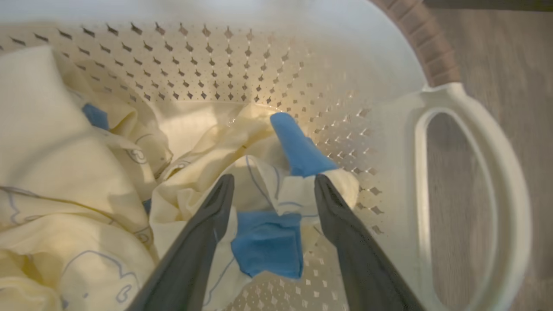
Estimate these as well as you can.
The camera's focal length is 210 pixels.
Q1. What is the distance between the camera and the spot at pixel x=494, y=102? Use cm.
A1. 31.7

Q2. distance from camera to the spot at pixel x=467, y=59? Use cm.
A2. 30.4

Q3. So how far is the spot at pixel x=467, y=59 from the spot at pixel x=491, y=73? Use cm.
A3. 5.8

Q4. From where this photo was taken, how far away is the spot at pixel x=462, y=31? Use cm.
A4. 30.4

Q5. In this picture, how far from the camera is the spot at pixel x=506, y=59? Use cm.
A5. 33.1

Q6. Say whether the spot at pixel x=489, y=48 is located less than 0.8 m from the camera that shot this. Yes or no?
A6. yes

